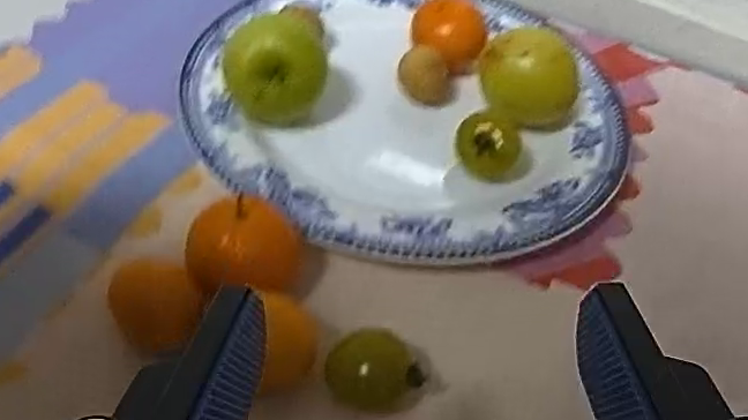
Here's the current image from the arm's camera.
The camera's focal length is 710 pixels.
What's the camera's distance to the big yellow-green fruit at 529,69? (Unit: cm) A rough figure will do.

around 32 cm

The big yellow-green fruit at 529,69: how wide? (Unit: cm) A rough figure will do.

around 5 cm

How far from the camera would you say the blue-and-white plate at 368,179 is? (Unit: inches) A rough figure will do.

around 12 in

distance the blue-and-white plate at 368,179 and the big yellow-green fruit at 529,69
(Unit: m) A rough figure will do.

around 0.09 m

